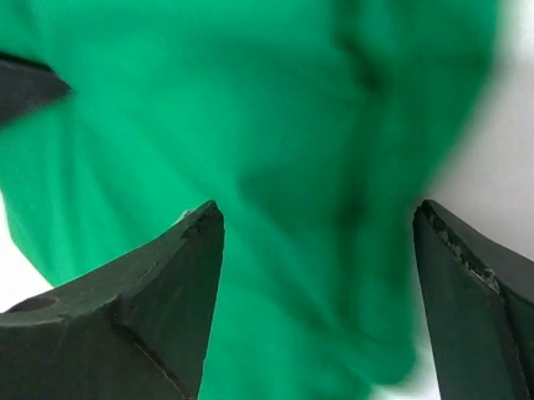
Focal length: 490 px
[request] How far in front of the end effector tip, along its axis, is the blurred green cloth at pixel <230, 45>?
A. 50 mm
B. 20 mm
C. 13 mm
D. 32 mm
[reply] A
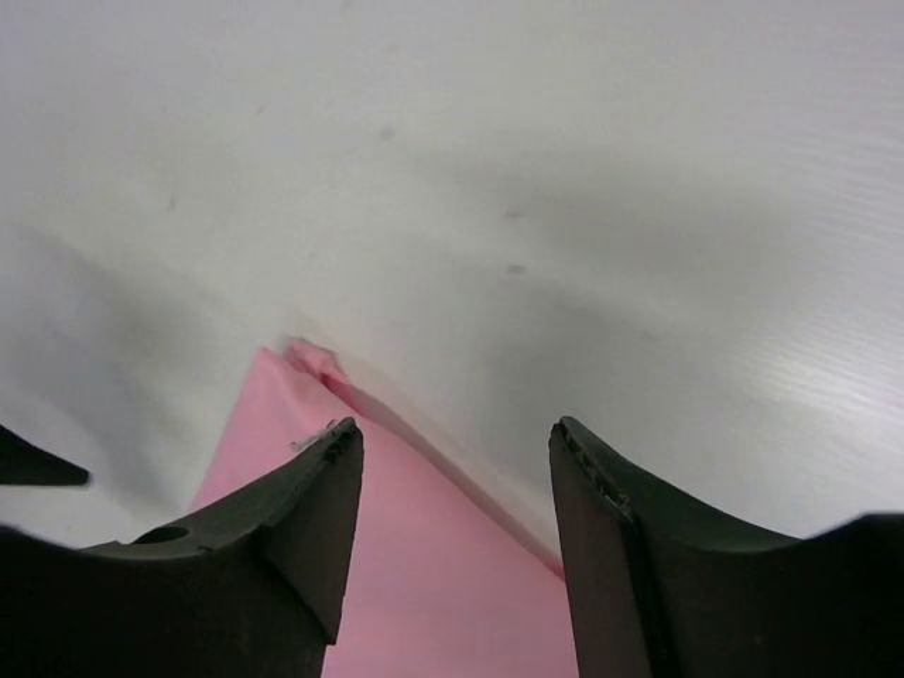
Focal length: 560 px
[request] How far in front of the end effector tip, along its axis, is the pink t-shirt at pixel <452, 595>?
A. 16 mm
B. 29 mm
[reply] A
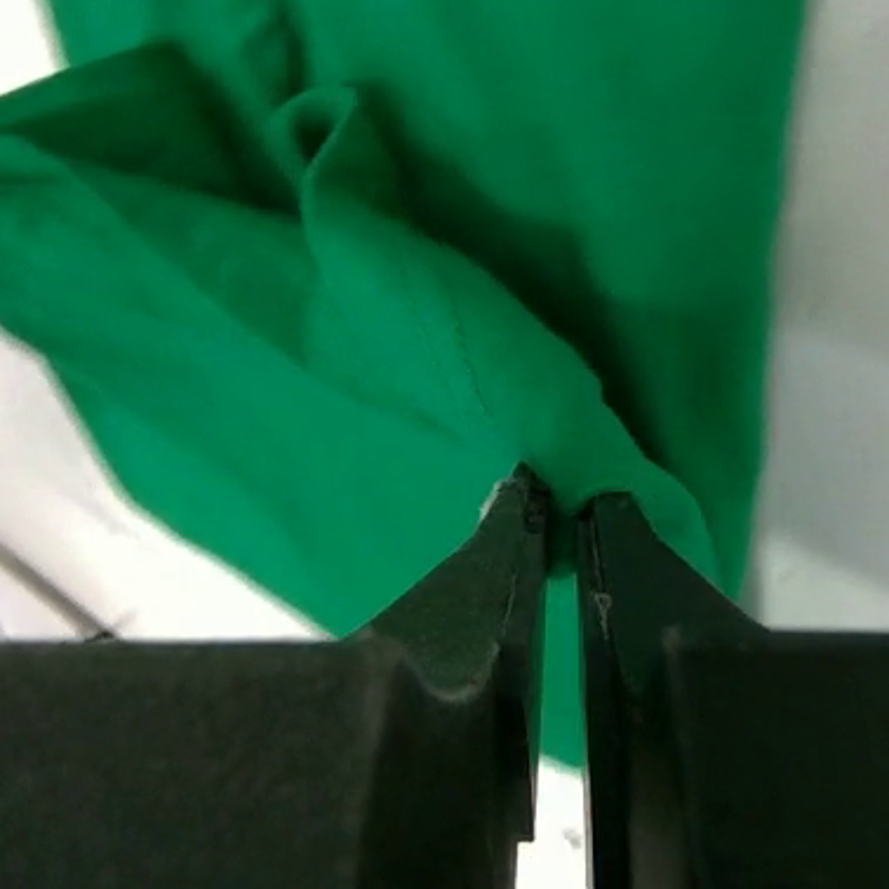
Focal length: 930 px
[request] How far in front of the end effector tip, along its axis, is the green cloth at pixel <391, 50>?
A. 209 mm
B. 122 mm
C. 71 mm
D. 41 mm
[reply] C
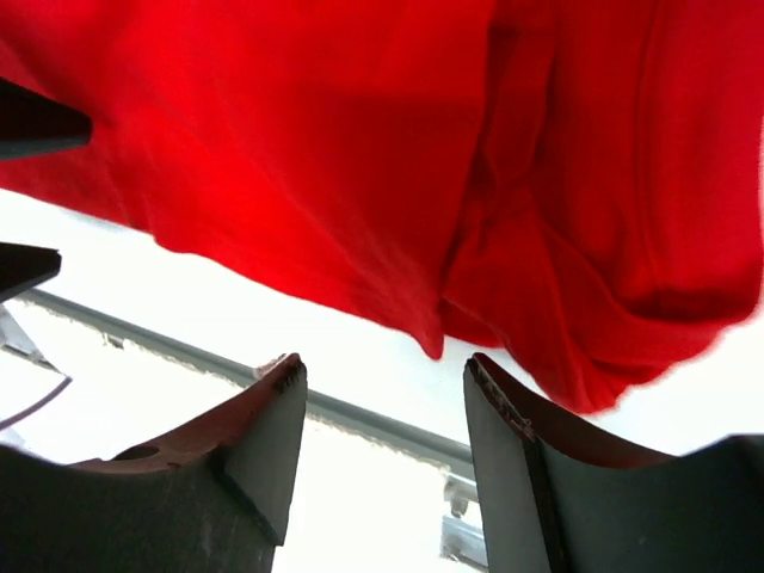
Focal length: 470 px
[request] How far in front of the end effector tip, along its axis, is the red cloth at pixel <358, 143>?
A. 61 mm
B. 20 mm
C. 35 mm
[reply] C
